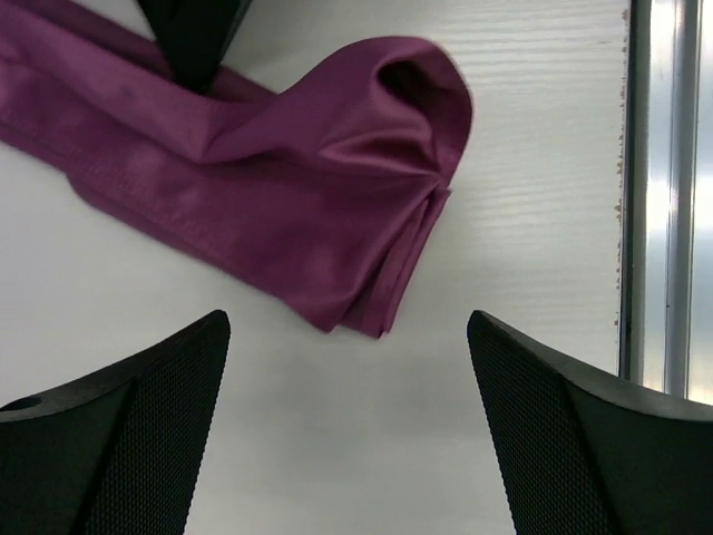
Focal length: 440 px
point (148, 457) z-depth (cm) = 9.2
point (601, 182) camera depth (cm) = 19.0
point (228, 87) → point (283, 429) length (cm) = 17.4
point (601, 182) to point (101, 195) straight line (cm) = 24.0
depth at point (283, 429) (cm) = 22.9
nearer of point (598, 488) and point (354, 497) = point (598, 488)
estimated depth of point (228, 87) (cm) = 20.9
